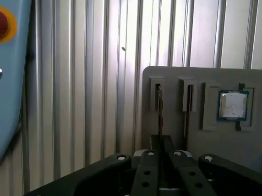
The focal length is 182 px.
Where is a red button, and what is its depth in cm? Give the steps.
Location: (3, 25)
Endpoints: (3, 15), (3, 36)
Apparent size = 36 - 15 = 21 px
Physical size ~ 2.0 cm
Depth = focal length * physical size / apparent size = 182 * 2.0 / 21 = 17.3 cm
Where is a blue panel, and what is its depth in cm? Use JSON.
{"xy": [14, 71], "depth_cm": 18.7}
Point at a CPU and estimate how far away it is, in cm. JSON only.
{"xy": [233, 105], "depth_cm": 21.4}
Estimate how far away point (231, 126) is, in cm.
22.9
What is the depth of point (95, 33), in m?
0.217
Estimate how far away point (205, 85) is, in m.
0.212
